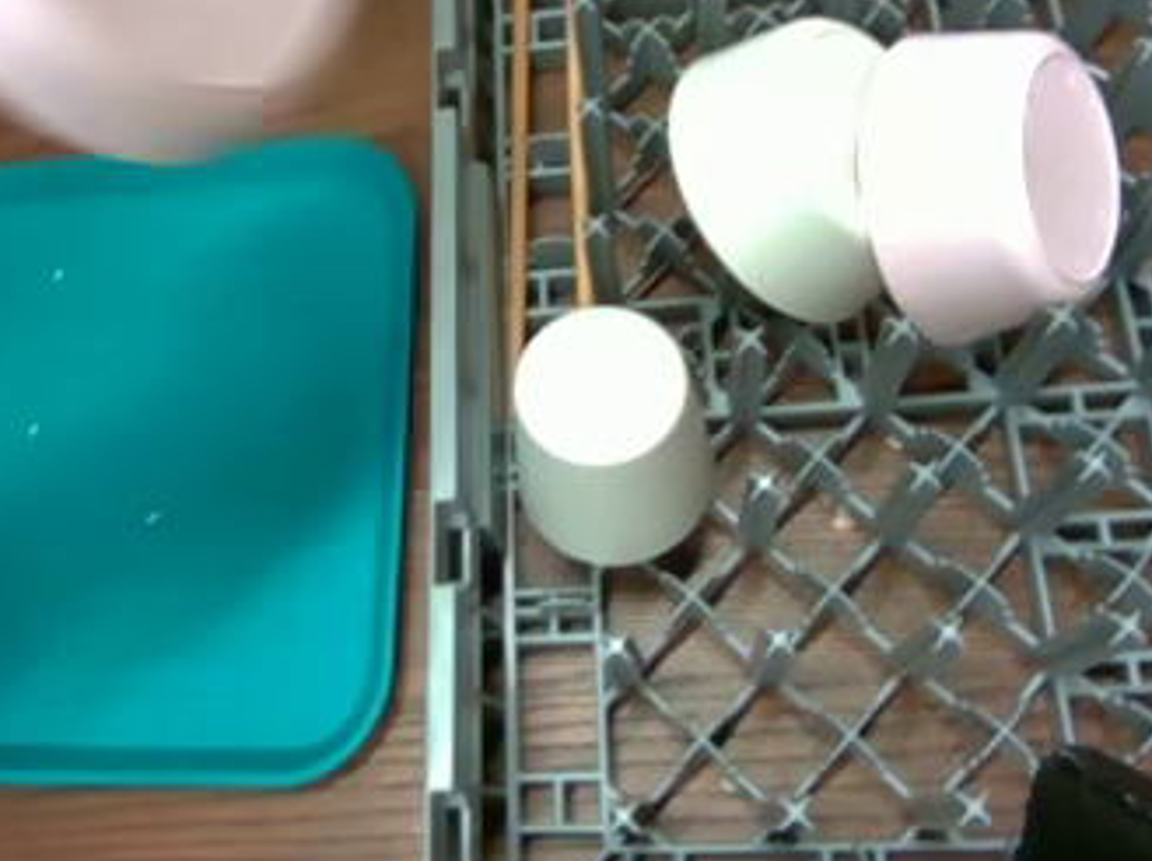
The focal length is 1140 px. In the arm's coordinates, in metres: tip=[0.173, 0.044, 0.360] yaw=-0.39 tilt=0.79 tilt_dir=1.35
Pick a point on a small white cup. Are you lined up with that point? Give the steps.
Small white cup: at (614, 446)
Spot straight below the gripper: (634, 801)
Error right in the picture ≈ 0.002 m
Error up in the picture ≈ 0.106 m
Picture right, in the arm's axes = (cos(yaw), sin(yaw)) = (cos(-0.39), sin(-0.39)) = (0.925, -0.380)
Picture up, in the arm's axes = (-sin(yaw), cos(yaw)) = (0.380, 0.925)
Move = error right × picture right + error up × picture up = 0.002 × (0.925, -0.380) + 0.106 × (0.380, 0.925) = (0.042, 0.097) m
New position = tip + move = (0.173, 0.044) + (0.042, 0.097) = (0.215, 0.141) m
Length of the move = √(0.042² + 0.097²) = 0.106 m
Lined up (within 0.02 m)? 0.106 ≥ 0.02, so no
